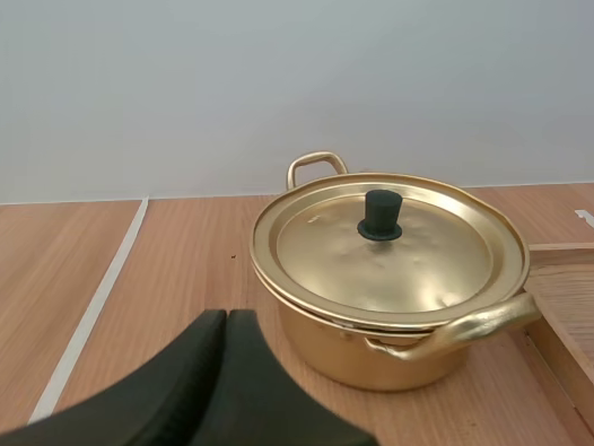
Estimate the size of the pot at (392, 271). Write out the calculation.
True size ≈ 16.0 cm
Opposite edges: (251, 244), (531, 320)
Size in the image = √((531 - 251)² + (320 - 244)²) = 290 px
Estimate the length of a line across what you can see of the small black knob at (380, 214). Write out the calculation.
True size ≈ 3.1 cm
Opposite edges: (380, 190), (380, 239)
Size in the image = 239 - 190 = 49 px
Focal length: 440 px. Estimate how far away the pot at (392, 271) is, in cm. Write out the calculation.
Depth = focal length × true size / size in the image = 440 × 16.0 / 290 = 24.3 cm
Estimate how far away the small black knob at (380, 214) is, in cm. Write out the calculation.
Depth = focal length × true size / size in the image = 440 × 3.1 / 49 = 27.8 cm
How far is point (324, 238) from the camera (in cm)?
28.3
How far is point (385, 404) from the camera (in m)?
0.26
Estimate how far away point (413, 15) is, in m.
0.40
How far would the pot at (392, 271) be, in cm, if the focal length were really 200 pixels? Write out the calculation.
Depth = focal length × true size / size in the image = 200 × 16.0 / 290 = 11.0 cm
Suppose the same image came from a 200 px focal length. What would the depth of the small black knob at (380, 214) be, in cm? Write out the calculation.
Depth = focal length × true size / size in the image = 200 × 3.1 / 49 = 12.7 cm
